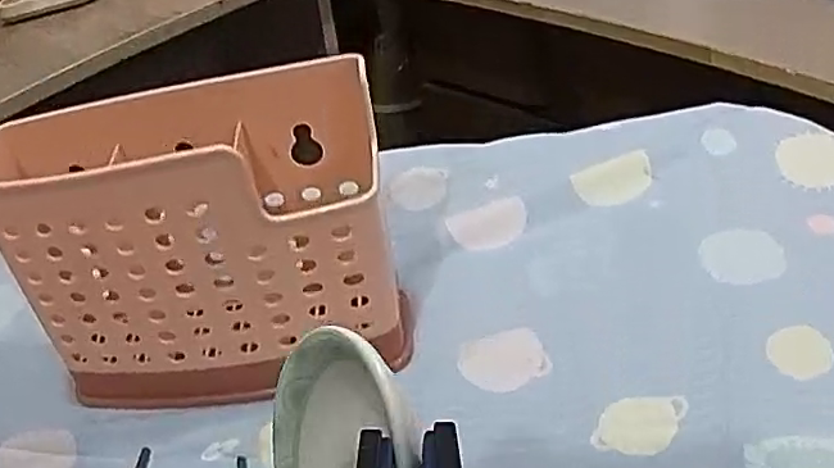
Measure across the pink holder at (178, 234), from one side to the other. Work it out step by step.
Real span ≈ 15.9 cm
Opposite edges: (157, 90), (214, 403)
Span in the image = √((214 − 157)² + (403 − 90)²) = 318 px
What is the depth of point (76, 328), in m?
0.373
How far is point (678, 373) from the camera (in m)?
0.357
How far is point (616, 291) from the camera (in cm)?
40.8
